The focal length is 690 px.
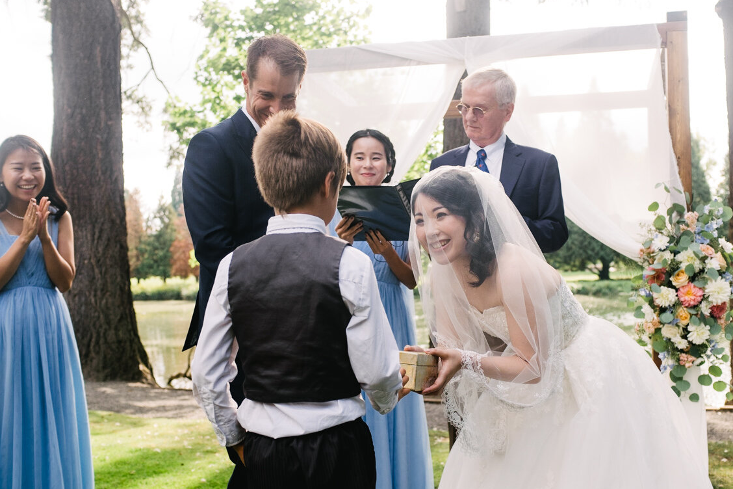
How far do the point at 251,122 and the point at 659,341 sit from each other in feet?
9.65

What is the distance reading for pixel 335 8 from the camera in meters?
14.9

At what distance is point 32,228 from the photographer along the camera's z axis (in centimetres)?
350

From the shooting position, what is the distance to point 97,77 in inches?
316

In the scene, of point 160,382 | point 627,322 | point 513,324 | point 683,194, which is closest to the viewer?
point 513,324

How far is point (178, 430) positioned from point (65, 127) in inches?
156

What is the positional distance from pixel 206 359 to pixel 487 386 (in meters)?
0.94

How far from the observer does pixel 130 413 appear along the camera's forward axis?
22.4 feet

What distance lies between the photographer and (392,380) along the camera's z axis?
1893mm

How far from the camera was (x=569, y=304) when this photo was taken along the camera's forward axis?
99.5 inches

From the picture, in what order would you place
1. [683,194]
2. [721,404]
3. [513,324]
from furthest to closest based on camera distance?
1. [721,404]
2. [683,194]
3. [513,324]

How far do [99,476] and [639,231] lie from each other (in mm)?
4263

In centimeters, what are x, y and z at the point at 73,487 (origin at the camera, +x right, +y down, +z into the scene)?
(-146, 121, 348)

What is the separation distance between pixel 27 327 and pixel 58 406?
0.43 meters

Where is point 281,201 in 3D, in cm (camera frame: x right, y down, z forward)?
(-24, -12, 196)

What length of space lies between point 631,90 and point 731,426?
292 cm

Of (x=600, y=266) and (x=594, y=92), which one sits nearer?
(x=594, y=92)

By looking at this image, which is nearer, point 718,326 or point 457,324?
point 457,324

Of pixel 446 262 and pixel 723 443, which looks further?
pixel 723 443

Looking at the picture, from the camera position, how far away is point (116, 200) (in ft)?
26.9

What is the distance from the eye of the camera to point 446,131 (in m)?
7.03

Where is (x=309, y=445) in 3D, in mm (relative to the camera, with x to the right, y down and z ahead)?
(-151, 533, 1846)

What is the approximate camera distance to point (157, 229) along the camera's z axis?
93.2 ft
